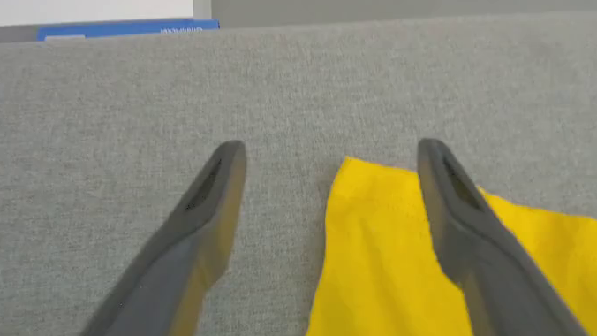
point (341, 327) depth from viewpoint = 0.17 m
real distance the sleeve near (386, 316) to point (341, 327) = 0.02 m
3D distance between point (562, 272) and point (562, 141) = 0.06 m
